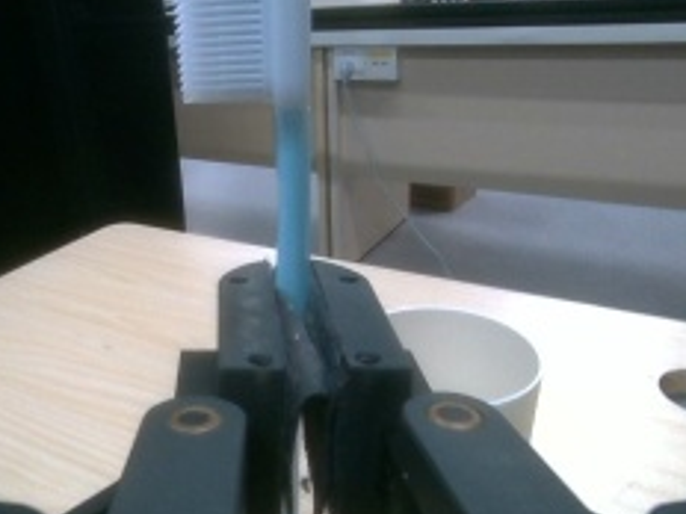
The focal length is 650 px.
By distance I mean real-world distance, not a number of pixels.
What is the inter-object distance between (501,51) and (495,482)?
4.775 feet

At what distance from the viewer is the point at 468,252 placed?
1949mm

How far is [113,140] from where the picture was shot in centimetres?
136.6

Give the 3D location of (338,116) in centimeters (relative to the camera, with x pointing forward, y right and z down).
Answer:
(160.9, -1.7, -34.4)

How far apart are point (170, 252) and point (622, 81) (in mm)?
1090

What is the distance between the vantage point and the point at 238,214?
7.574 ft

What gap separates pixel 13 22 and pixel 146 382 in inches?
43.93

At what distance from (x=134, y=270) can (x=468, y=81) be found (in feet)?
3.57

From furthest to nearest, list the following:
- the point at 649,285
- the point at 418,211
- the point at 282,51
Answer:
the point at 418,211 → the point at 649,285 → the point at 282,51

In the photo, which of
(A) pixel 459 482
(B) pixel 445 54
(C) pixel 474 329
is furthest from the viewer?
(B) pixel 445 54

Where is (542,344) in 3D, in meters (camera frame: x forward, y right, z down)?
(0.451, 0.128, 0.058)

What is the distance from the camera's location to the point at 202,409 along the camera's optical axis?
6.9 centimetres

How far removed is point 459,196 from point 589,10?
1.25 m

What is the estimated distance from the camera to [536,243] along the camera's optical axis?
1999 mm

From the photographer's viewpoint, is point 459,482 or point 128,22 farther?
point 128,22

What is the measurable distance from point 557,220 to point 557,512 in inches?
86.02

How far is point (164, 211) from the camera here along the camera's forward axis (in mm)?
1390

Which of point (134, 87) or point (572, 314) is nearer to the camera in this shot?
point (572, 314)

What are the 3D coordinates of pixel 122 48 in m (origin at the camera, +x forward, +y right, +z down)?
(1.274, -0.452, -0.430)

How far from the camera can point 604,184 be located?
145.7 cm

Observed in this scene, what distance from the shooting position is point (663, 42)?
1296 millimetres

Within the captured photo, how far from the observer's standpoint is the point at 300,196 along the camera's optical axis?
0.316 ft

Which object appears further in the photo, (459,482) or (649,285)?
(649,285)
